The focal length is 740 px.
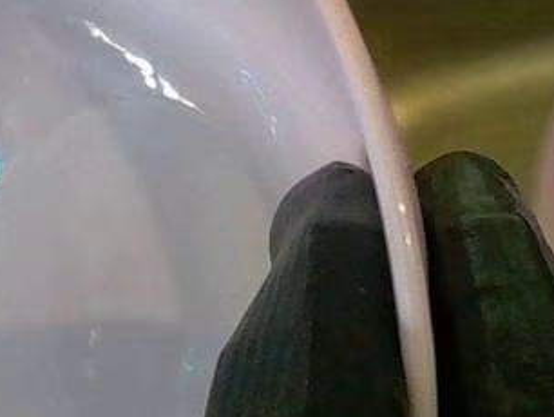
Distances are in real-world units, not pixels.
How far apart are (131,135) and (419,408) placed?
7.9cm

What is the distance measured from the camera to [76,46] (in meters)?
0.126

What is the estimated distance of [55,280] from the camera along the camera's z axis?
13.2 cm

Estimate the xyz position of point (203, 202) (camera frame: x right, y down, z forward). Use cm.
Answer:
(-1.2, -0.1, 12.1)

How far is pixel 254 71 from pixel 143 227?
1.41 inches

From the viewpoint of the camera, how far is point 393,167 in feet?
0.215

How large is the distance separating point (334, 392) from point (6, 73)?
0.318 feet

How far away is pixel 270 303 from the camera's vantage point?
0.223ft

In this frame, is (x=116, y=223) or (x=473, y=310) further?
(x=116, y=223)

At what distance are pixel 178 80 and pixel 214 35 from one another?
1.4cm

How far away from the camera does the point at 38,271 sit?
0.133 metres

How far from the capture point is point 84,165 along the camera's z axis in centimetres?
12.9

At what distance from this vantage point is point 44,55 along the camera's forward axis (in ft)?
0.419

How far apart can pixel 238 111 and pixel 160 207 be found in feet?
0.075

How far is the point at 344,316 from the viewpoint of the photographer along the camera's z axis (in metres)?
0.064

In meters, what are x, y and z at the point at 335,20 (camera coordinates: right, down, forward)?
(0.006, -0.018, 0.069)

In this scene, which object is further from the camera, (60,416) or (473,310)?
(60,416)

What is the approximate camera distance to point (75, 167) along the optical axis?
130 mm

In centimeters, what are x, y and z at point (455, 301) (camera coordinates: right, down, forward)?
(1.6, 0.8, 6.5)

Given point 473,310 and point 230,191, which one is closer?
point 473,310
